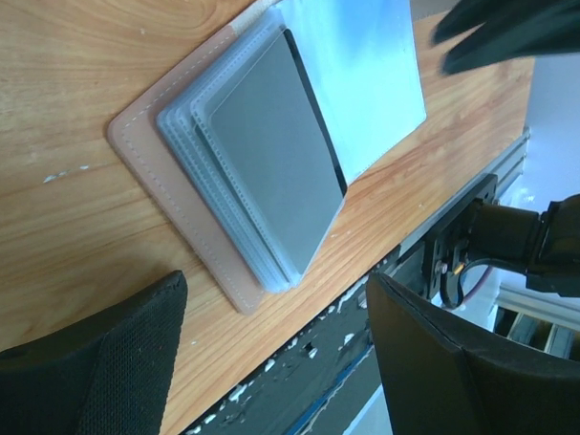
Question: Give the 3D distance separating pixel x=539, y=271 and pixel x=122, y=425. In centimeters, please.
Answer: 37.6

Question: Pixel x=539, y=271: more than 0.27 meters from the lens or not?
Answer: Yep.

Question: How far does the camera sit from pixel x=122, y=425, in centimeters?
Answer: 8.9

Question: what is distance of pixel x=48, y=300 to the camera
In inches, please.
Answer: 4.5

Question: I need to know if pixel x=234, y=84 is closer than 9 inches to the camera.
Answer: Yep.

